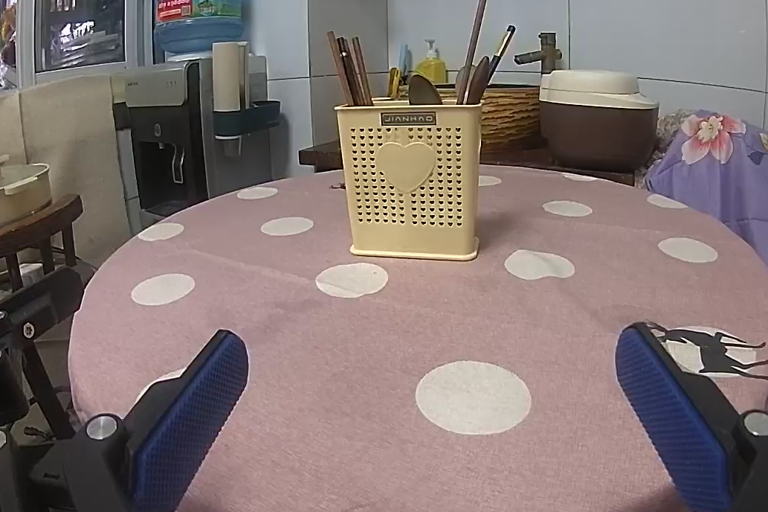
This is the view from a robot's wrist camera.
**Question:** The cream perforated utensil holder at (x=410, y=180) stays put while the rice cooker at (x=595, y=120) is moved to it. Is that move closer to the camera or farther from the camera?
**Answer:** Closer

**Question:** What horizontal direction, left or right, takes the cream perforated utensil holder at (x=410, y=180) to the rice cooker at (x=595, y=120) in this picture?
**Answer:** Right

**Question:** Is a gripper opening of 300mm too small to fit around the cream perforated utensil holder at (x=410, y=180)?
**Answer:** No

